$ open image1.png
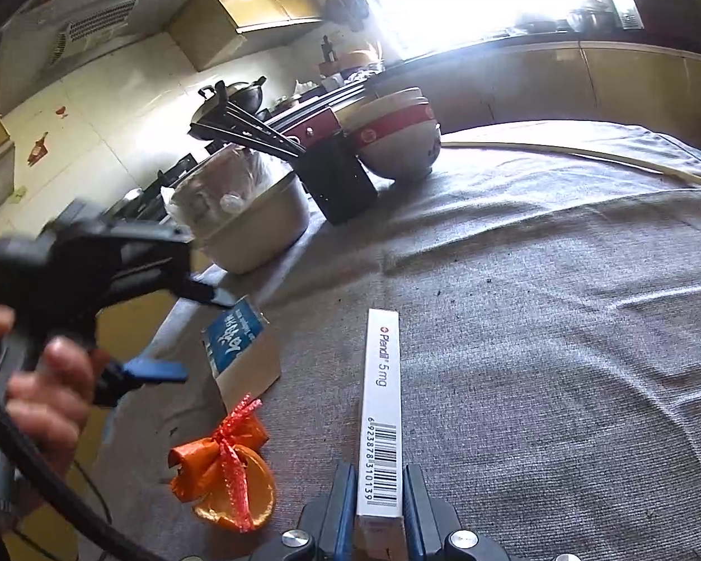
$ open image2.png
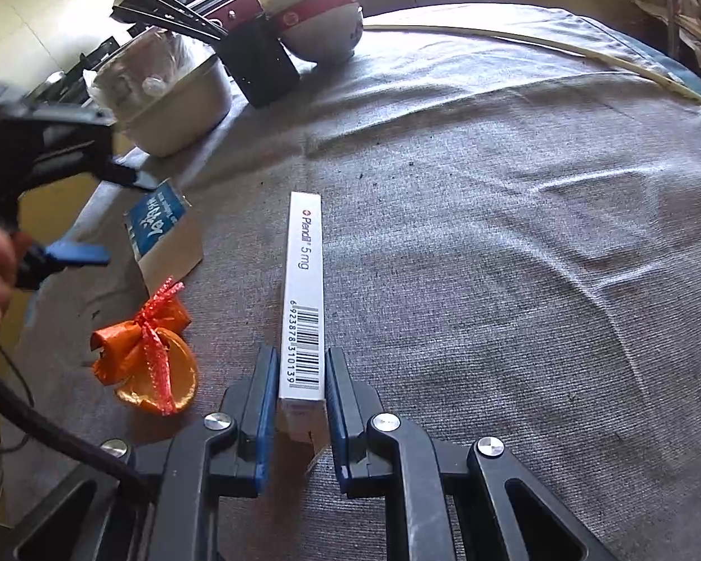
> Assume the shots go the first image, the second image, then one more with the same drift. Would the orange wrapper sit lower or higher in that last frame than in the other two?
Higher
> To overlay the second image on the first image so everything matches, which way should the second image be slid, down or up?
Down
